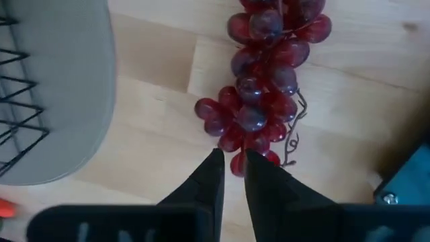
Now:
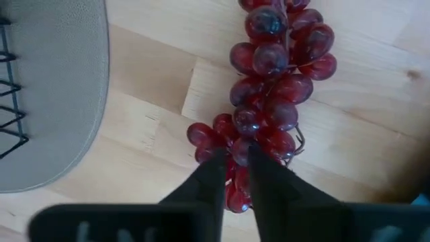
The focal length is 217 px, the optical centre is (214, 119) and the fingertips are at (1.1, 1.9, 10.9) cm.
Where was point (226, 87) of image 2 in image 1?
[227, 60]
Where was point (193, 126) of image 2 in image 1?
[199, 102]
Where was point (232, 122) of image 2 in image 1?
[236, 92]
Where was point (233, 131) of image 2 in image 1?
[238, 102]
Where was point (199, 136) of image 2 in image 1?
[207, 111]
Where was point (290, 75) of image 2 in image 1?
[287, 40]
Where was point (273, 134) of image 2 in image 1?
[276, 99]
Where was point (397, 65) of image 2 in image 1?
[393, 19]
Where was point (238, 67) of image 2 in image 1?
[235, 38]
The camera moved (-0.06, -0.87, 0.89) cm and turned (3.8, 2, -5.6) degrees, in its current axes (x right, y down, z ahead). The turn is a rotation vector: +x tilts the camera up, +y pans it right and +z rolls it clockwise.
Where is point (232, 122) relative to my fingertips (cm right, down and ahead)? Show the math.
Same point in image 1: (236, 92)
Lens distortion: small
With the camera's turn undone = (236, 92) rotated by (-3.8, -2, 5.6) degrees = (230, 108)
Parallax in y = 108 - 122 = -14 px
Pixels from centre = 108 - 119 = -11 px
Depth = (focal length * move down - pixels from centre * move ahead) / parallax = (217 * (-0.87) - (-11) * 0.89) / (-14) = (-188.79 - (-9.79)) / (-14) = -179 / (-14) = 12.8 cm
Right of the camera = (x - centre x) * depth / focal length = (232 - 214) * 12.8 / 217 = 1.1 cm
Down from the camera = (y - centre y) * depth / focal length = (122 - 119) * 12.8 / 217 = 0.2 cm
Offset = (right, down, depth) - fingertips = (1.1, 0.2, 12.8) - (1.1, 1.9, 10.9) = (0.0, -1.7, 1.9) cm
Is that point where the fingertips would close? no
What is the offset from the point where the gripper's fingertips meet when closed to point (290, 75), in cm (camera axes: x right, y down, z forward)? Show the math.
Same point in image 1: (287, 40)
Lens distortion: small, but the point shifts too little to triangulate reliably
Depth by eye ~ 11.7 cm
Right of the camera = (x - centre x) * depth / focal length = (290 - 214) * 11.7 / 217 = 4.1 cm
Down from the camera = (y - centre y) * depth / focal length = (75 - 119) * 11.7 / 217 = -2.4 cm
Offset = (right, down, depth) - fingertips = (4.1, -2.4, 11.7) - (1.1, 1.9, 10.9) = (3.0, -4.3, 0.8) cm
Is that point where the fingertips would close? no
